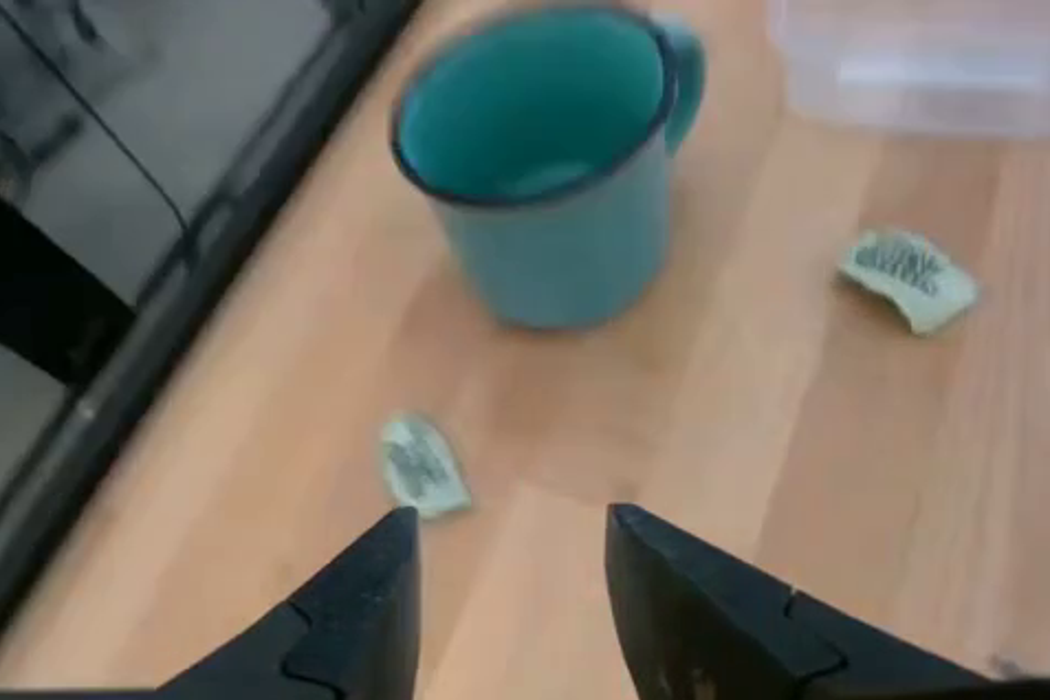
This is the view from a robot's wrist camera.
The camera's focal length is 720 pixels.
If the wrist camera were rolled a full turn about its viewing axis before the shot, which side of the pale green Stevia packet at (899, 265) would the teal mug appear on, left or right? left
If this photo were printed on clear film and viewed from the back, would the teal mug be on the left or right of the pale green Stevia packet at (899, 265)? right
